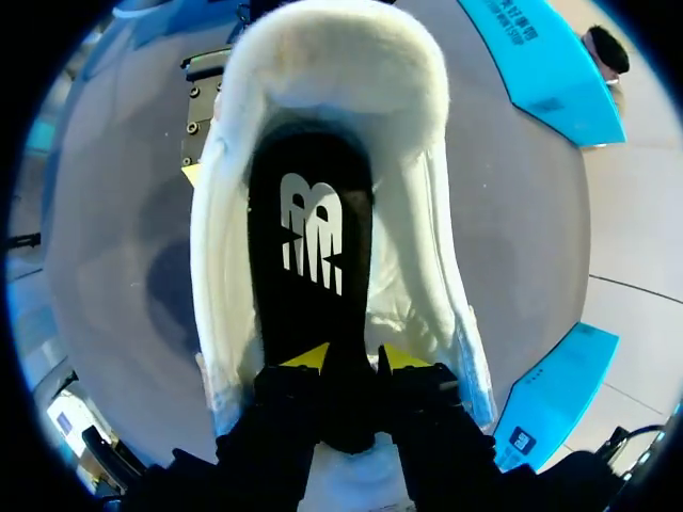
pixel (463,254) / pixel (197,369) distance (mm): 246
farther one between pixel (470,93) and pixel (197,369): pixel (470,93)
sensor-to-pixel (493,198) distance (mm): 184
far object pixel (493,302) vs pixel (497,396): pixel (497,396)
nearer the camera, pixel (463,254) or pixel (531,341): pixel (463,254)
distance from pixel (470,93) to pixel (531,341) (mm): 345
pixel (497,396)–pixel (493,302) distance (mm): 183
